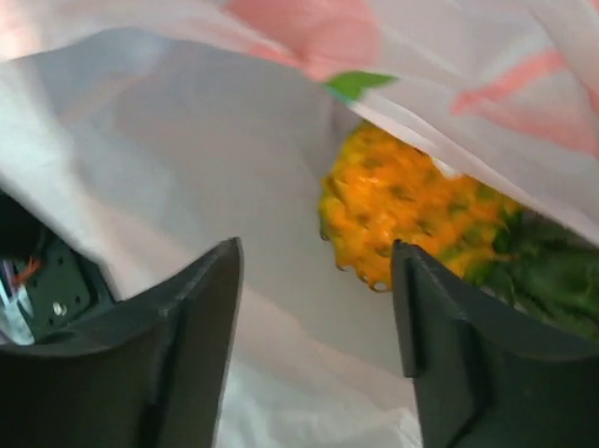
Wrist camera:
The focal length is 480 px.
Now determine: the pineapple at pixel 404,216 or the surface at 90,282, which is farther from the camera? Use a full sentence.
Between the pineapple at pixel 404,216 and the surface at 90,282, the more distant from the lens is the surface at 90,282.
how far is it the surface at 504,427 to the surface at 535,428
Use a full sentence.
In the real scene, the surface at 504,427 and the surface at 535,428 are separated by 1.0 cm, point to point.
